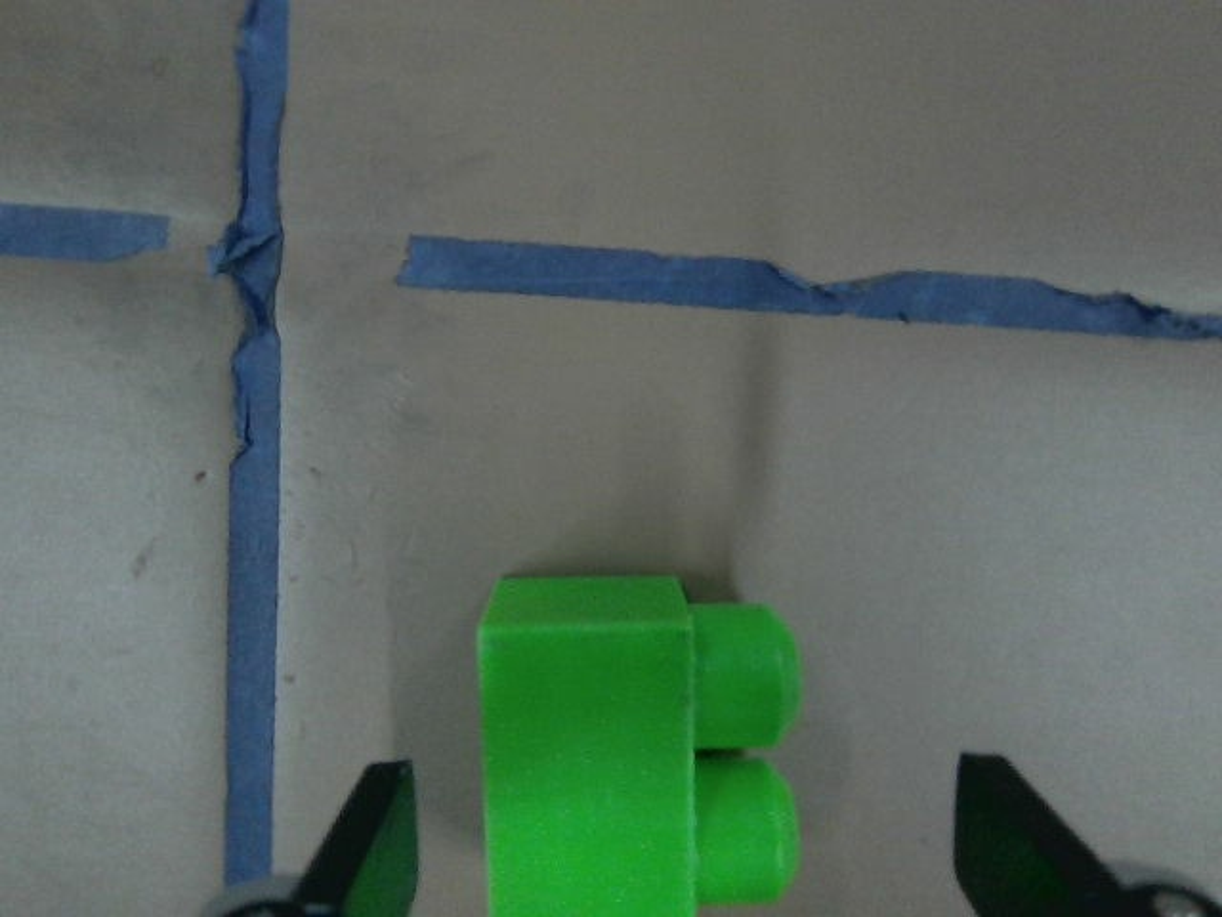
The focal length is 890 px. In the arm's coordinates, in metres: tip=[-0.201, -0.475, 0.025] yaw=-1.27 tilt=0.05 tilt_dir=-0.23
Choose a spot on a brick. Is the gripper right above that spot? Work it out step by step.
Brick: at (594, 753)
Where the gripper would land: (680, 778)
Offset right in the picture ≈ -0.015 m
Offset up in the picture ≈ 0.006 m
Picture right, in the arm's axes = (cos(yaw), sin(yaw)) = (cos(-1.27), sin(-1.27)) = (0.296, -0.955)
Picture up, in the arm's axes = (-sin(yaw), cos(yaw)) = (0.955, 0.296)
Move = offset right × picture right + offset up × picture up = -0.015 × (0.296, -0.955) + 0.006 × (0.955, 0.296) = (0.001, 0.016) m
Goal = tip + move = (-0.201, -0.475) + (0.001, 0.016) = (-0.200, -0.459) m
Length of the move = √(0.001² + 0.016²) = 0.016 m
Lined up (within 0.02 m)? 0.016 < 0.02, so yes
